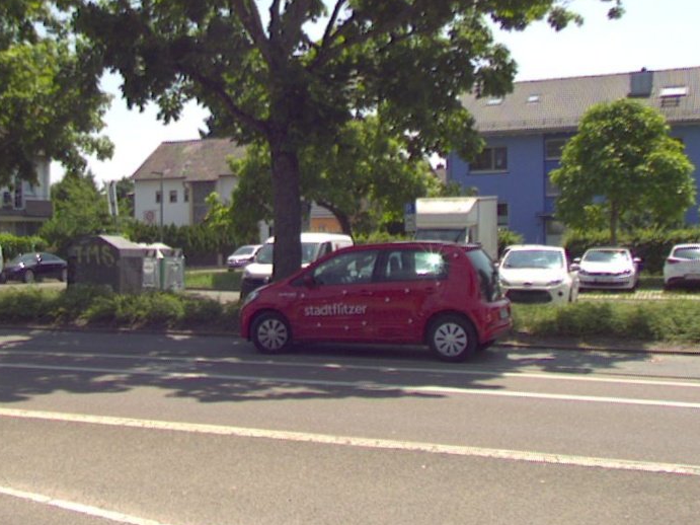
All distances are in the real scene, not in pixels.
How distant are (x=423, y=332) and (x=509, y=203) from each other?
4108cm

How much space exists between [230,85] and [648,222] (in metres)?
31.4

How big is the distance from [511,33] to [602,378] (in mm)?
10057

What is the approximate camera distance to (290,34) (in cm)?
1617

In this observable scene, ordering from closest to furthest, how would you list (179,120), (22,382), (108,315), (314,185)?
(22,382), (108,315), (179,120), (314,185)

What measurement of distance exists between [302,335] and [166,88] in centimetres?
485

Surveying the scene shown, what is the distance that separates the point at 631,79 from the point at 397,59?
37.4 m

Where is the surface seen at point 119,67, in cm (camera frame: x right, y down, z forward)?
(-361, -299, 1548)

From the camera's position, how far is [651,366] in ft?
44.0

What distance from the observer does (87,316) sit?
1780cm

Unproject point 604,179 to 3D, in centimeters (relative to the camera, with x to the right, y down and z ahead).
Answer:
(876, -289, 3812)

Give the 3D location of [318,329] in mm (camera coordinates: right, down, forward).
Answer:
(-434, 849, 13387)

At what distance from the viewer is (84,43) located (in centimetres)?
1548

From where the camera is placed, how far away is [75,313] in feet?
58.2

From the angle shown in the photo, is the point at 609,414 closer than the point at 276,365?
Yes

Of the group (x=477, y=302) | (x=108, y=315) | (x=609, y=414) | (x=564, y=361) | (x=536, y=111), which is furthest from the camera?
(x=536, y=111)

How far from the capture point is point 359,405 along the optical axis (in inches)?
380

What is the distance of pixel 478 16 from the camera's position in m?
21.6

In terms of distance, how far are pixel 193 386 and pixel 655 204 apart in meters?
37.1

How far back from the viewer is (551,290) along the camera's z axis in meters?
22.3

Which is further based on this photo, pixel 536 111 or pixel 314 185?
pixel 536 111

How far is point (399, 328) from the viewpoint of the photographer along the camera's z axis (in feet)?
42.9

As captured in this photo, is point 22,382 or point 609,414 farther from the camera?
point 22,382
